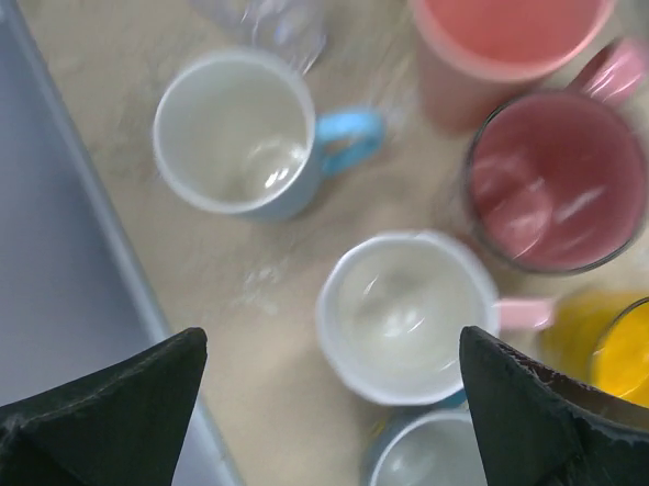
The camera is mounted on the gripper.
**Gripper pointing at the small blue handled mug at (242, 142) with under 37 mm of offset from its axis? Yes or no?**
No.

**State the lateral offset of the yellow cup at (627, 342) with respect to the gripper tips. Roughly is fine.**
Roughly 194 mm to the right for the yellow cup at (627, 342).

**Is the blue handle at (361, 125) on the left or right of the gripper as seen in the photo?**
I'd say right.

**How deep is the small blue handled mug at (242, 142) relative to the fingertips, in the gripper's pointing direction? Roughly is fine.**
Around 191 mm forward.

